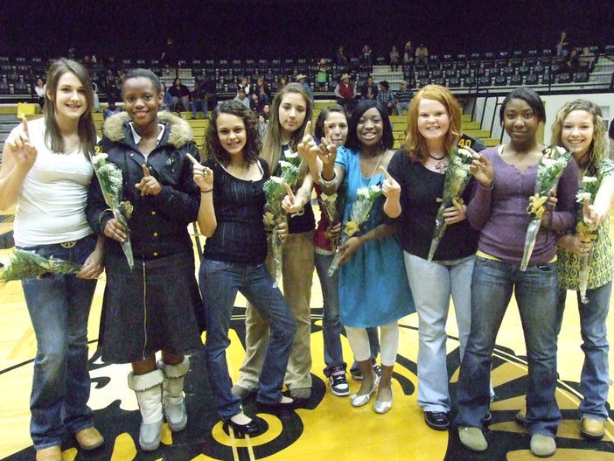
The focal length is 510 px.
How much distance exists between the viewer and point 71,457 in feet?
8.17

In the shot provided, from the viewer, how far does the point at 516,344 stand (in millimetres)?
3577

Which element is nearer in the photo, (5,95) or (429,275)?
(429,275)

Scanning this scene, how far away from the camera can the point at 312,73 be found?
1750 cm

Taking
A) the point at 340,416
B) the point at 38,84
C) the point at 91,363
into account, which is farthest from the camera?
the point at 38,84

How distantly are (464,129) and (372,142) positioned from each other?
12939 millimetres

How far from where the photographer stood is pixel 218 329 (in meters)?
2.51

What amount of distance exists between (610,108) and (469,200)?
1472 centimetres

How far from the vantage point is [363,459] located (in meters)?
2.39

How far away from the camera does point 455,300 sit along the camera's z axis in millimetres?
2544

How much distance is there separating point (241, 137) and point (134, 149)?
50 centimetres

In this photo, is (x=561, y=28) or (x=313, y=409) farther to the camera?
(x=561, y=28)

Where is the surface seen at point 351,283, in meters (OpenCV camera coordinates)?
(0.24, 0.28, 2.72)

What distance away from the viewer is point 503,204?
226cm

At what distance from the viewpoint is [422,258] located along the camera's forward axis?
2514 millimetres

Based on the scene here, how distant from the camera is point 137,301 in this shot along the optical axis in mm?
2368

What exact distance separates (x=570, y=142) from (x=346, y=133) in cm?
110

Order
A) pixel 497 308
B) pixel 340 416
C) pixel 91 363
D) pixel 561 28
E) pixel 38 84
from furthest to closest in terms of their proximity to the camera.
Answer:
1. pixel 561 28
2. pixel 38 84
3. pixel 91 363
4. pixel 340 416
5. pixel 497 308

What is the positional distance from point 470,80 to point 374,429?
52.4ft

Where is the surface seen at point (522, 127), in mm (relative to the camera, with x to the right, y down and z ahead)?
(932, -446, 2202)

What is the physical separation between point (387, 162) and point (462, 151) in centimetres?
48

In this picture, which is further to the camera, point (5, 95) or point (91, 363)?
point (5, 95)

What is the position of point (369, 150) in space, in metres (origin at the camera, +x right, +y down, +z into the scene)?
(0.33, -0.42, 2.69)
